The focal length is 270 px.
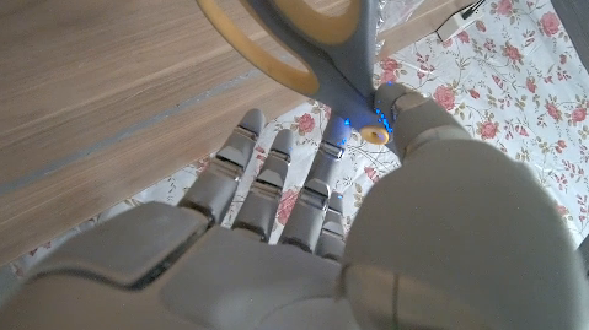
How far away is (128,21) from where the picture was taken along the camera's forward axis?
0.23 m

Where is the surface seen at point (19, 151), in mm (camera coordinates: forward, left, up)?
(288, 261, 11)

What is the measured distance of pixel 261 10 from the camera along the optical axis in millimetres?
112

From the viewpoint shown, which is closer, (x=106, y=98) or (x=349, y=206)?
(x=106, y=98)

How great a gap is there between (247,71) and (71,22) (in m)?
0.22

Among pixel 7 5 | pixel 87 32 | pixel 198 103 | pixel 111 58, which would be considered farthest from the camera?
pixel 198 103

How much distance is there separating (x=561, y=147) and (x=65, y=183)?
1338mm

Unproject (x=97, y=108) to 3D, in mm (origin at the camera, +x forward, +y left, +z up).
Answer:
(299, 196, 52)

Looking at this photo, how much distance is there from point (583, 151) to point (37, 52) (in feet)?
4.59

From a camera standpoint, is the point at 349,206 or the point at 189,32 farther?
the point at 349,206

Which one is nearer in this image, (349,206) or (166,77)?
(166,77)

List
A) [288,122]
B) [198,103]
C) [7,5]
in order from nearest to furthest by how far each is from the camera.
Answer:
[7,5] → [198,103] → [288,122]

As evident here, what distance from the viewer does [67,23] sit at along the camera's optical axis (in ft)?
0.68

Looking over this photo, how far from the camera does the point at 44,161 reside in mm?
323

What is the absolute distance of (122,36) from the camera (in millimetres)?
240

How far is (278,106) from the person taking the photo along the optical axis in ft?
2.08

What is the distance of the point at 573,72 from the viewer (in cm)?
94.2

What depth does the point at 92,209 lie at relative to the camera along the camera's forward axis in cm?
52.0

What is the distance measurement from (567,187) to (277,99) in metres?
1.03

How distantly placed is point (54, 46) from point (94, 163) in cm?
20.9

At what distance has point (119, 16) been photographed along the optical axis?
0.737 ft

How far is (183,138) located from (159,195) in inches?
8.00

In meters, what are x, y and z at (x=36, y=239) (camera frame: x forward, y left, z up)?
(0.492, 0.427, -0.117)
